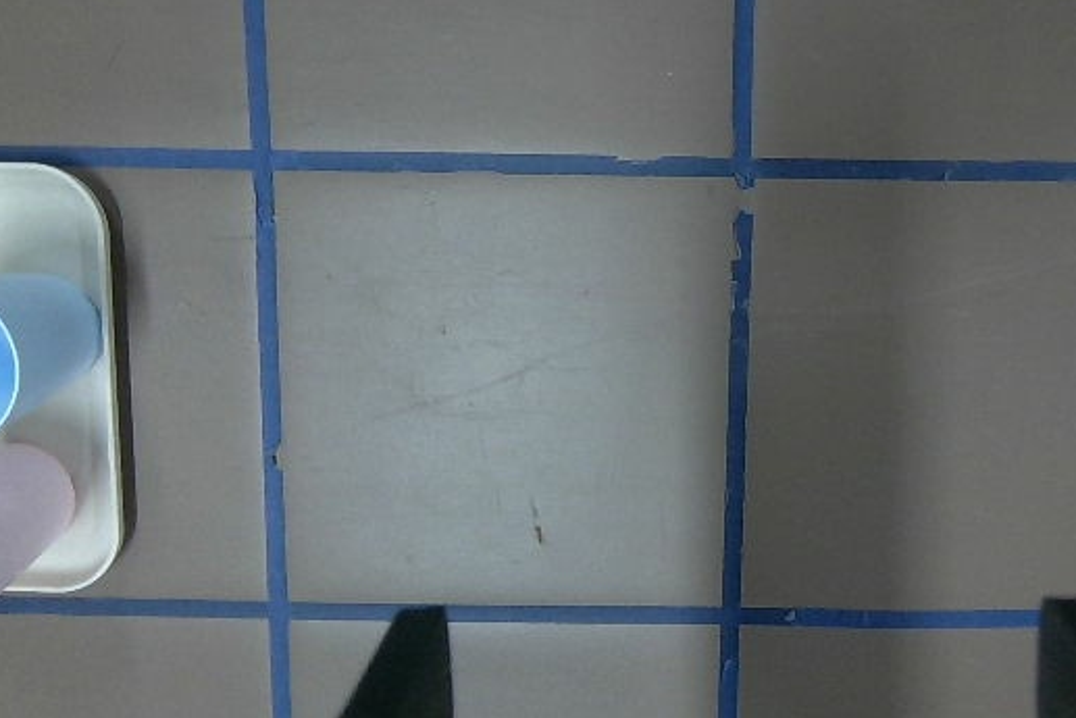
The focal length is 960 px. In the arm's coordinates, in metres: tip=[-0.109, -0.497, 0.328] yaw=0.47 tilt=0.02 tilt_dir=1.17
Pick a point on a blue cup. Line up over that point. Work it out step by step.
Blue cup: pixel (44, 319)
Spot straight below the gripper: (682, 323)
Error right in the image: about -0.296 m
Error up in the image: about 0.017 m
Image right, in the arm's axes = (cos(yaw), sin(yaw)) = (cos(0.47), sin(0.47)) = (0.892, 0.453)
Image up, in the arm's axes = (-sin(yaw), cos(yaw)) = (-0.453, 0.892)
Move = error right * image right + error up * image up = -0.296 * (0.892, 0.453) + 0.017 * (-0.453, 0.892) = (-0.272, -0.119) m
Goal = tip + move = (-0.109, -0.497) + (-0.272, -0.119) = (-0.381, -0.616) m
Distance to move = sqrt((-0.272)^2 + (-0.119)^2) = 0.297 m
Lined up before moving (within 0.02 m)? 0.297 >= 0.02, so no
